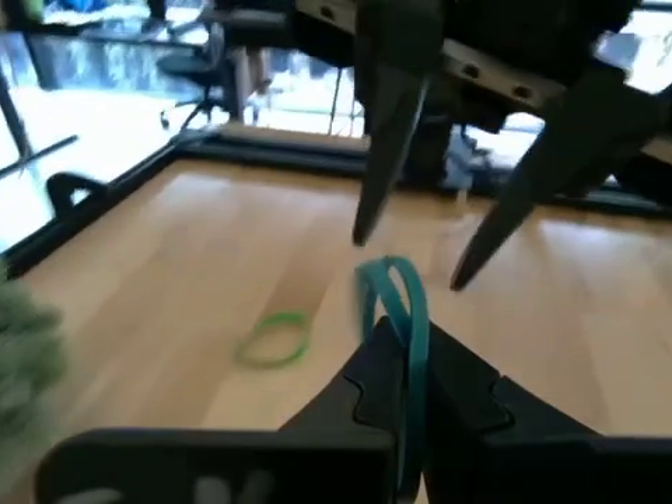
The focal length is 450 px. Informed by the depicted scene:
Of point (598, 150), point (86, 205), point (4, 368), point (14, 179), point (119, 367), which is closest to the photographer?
point (598, 150)

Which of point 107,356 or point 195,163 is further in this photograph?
point 195,163

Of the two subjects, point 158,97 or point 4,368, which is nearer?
point 4,368

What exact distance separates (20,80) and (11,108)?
1.191 metres

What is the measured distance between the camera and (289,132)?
29.09 inches

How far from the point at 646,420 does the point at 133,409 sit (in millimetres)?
366

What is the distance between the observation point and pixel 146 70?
3.296 m

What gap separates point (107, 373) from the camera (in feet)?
1.126

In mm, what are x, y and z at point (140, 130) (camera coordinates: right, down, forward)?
(-1321, -820, 3097)

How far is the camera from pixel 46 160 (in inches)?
106.11

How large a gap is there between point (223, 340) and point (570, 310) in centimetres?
31.5

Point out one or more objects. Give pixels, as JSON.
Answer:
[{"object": "thin blue-grey rubber band", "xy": [395, 311]}]

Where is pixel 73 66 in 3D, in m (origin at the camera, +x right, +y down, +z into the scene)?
(-1.951, -1.380, 3.404)

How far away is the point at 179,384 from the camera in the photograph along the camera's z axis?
33.7cm

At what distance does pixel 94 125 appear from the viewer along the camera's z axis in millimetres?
3177

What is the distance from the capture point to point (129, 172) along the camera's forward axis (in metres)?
0.590

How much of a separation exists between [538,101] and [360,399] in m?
0.143

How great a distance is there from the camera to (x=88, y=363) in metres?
0.351
